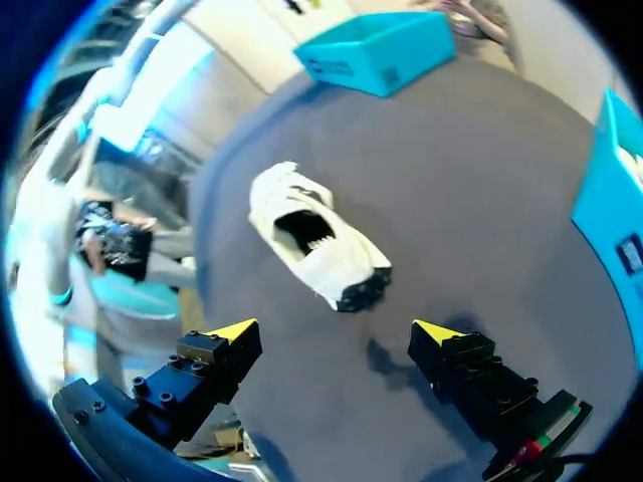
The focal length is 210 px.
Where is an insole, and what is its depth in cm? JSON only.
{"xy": [306, 226], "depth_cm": 28.3}
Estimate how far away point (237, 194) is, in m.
0.490
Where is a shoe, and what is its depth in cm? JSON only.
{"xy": [325, 251], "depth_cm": 17.1}
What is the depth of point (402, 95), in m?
0.345
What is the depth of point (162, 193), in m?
1.645
